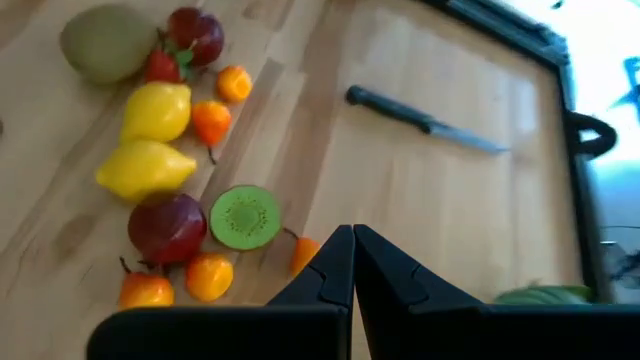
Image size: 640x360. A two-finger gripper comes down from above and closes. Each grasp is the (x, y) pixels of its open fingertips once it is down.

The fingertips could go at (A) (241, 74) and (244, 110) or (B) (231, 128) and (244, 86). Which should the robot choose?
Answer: A

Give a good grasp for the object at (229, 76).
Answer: [[200, 96], [262, 86]]

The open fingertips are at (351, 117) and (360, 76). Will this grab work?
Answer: No

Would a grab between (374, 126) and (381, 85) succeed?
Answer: Yes

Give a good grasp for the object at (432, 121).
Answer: [[399, 95], [404, 135]]

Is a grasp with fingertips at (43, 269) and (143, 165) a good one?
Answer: No

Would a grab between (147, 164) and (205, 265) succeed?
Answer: No

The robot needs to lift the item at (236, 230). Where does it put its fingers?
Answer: [[128, 269], [203, 196]]

